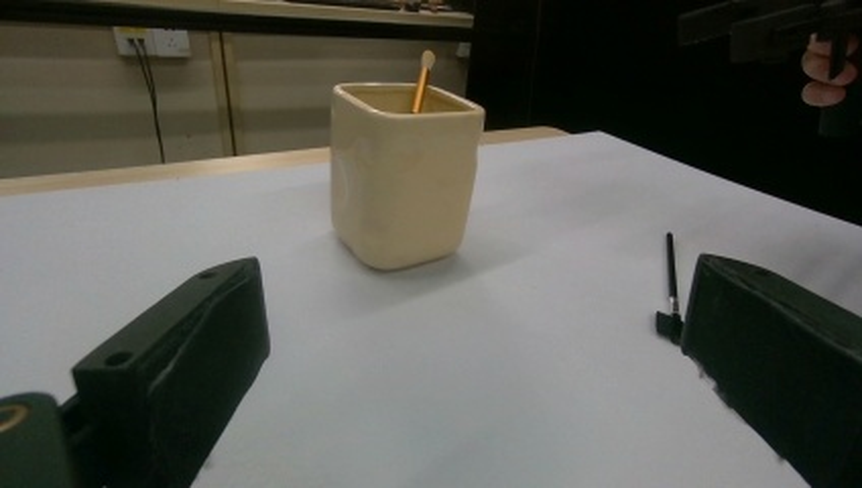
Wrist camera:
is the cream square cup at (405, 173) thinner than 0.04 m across no
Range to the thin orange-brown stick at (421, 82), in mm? That's 318 mm.
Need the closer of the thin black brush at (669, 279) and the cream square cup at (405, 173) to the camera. Closer: the cream square cup
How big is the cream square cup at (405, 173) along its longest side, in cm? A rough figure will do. It measures roughly 14 cm.
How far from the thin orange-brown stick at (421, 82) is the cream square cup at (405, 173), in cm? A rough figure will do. My estimate is 10 cm.
